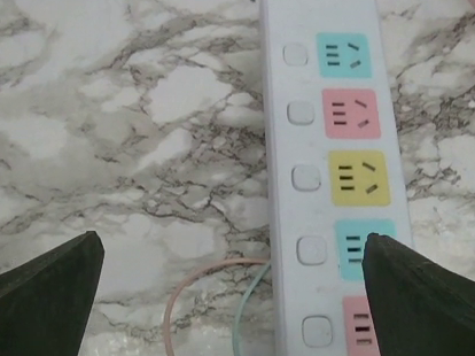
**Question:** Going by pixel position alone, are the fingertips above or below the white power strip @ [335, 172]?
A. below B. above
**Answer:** A.

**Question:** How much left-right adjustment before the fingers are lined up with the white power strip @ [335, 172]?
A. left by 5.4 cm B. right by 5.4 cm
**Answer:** B.

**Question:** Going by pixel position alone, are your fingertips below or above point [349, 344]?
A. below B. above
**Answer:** B.

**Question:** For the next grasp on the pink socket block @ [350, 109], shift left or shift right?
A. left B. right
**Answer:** B.

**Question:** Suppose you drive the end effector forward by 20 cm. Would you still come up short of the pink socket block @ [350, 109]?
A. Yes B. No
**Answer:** B.

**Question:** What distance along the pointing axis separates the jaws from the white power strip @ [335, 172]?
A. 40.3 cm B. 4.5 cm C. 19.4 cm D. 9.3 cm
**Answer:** D.

